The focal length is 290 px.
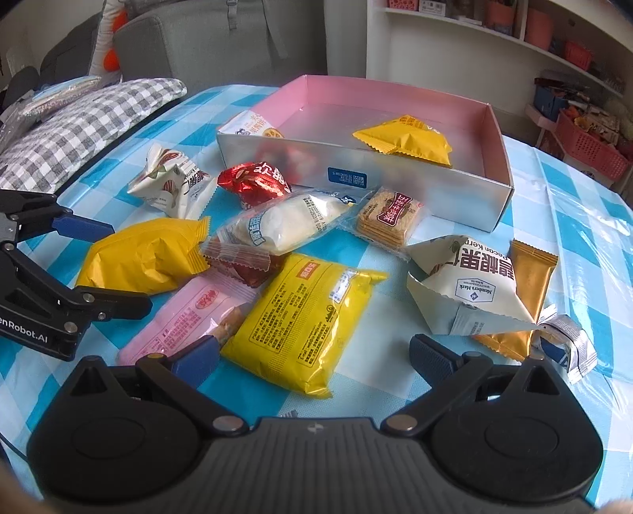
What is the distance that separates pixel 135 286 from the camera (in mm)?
170

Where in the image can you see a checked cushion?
(80, 122)

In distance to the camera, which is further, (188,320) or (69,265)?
(69,265)

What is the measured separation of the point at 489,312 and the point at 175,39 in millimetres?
631

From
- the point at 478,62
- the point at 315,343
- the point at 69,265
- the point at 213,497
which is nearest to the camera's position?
the point at 213,497

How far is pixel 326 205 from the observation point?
0.185m

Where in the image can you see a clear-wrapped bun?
[284,224]

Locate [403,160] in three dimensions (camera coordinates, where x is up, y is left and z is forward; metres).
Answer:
(0.076, -0.063, 0.191)

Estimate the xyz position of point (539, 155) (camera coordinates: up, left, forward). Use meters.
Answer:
(0.153, -0.307, 0.290)

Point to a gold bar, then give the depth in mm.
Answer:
[527,291], 159 mm

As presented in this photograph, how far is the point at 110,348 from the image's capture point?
0.163m

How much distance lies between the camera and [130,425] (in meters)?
0.048

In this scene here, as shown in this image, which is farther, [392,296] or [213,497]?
[392,296]

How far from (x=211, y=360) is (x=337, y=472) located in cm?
8.7

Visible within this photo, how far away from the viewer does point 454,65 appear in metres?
0.885

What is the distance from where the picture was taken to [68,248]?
0.225m

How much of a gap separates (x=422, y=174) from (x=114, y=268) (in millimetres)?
221

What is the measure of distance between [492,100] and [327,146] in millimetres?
1207

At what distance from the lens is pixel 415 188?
0.669 ft

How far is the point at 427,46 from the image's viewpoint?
2.836ft
